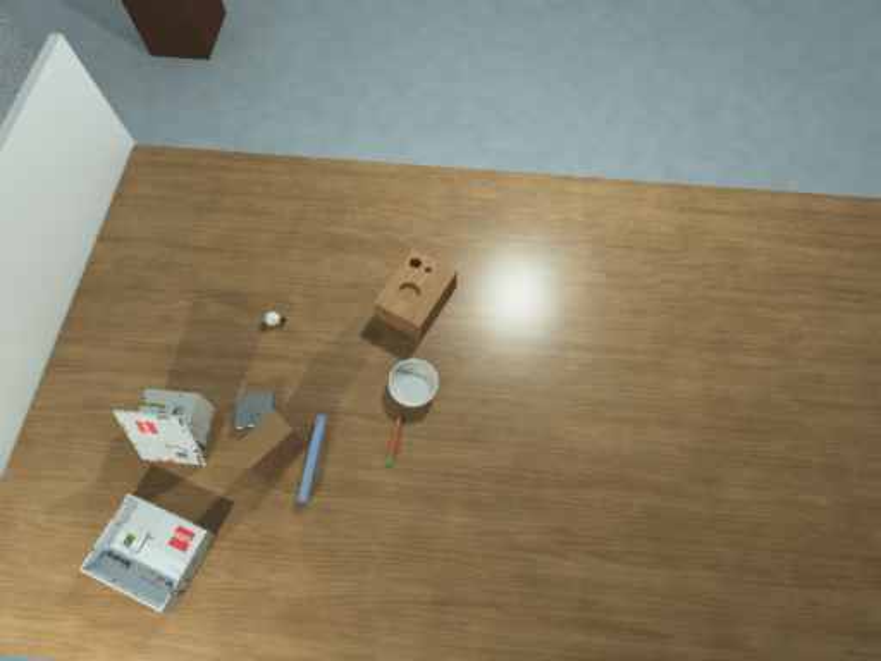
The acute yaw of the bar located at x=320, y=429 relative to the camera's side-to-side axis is 82 deg.
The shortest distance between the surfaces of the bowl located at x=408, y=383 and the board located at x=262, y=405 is 8 inches.
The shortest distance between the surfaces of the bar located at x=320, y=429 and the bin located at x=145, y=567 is 5 inches.
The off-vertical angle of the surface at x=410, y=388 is 89 deg.
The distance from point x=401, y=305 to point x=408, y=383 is 5 inches.
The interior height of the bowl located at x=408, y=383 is 1 inch.
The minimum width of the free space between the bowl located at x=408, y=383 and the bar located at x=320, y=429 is 5 inches.
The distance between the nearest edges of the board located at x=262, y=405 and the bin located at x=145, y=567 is 6 inches.
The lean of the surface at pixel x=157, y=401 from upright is 90 deg.
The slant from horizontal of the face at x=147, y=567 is 0 deg.
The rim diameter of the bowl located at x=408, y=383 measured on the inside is 3 inches.
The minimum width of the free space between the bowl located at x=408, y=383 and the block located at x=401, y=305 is 2 inches.
